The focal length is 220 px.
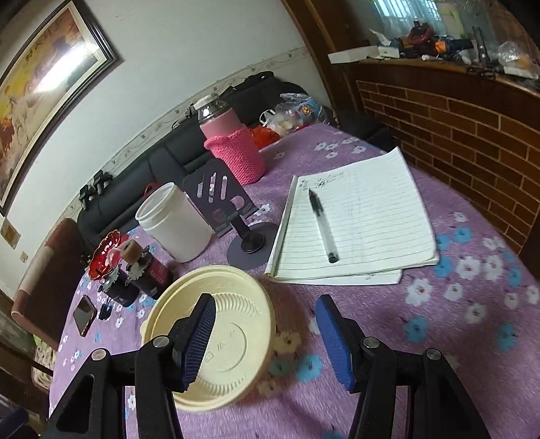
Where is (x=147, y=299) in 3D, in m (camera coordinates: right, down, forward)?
(-0.206, 0.130, 0.316)

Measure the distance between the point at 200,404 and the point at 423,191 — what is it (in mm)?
323

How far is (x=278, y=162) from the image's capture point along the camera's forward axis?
1.461 feet

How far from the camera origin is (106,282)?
317mm

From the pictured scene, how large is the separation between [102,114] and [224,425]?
177.7 cm

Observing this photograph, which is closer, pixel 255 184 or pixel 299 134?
pixel 255 184

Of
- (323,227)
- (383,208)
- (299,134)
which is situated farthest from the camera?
(299,134)

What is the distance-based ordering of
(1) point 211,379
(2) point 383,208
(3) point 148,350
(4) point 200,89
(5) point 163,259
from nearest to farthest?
(3) point 148,350
(1) point 211,379
(2) point 383,208
(5) point 163,259
(4) point 200,89

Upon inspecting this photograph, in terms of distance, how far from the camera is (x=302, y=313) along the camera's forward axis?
19.8 cm

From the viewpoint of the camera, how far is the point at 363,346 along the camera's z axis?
0.07m

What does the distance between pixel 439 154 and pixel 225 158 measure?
783 mm

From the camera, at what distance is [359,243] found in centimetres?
21.5

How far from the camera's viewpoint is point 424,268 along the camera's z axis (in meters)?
0.17

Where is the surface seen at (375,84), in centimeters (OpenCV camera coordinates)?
(48.5, -63.2, 81.2)

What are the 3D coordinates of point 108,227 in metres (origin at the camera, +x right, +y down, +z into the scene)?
(-1.116, 0.032, 1.249)

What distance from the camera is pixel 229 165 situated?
0.40 metres

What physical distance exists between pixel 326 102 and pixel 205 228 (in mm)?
1611

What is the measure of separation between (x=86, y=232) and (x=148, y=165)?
707 millimetres

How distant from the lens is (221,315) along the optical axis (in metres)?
0.23

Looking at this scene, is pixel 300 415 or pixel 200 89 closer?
pixel 300 415

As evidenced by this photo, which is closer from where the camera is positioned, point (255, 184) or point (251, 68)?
point (255, 184)

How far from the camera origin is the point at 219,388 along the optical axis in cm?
16.2

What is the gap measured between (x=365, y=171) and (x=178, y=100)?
145.6cm
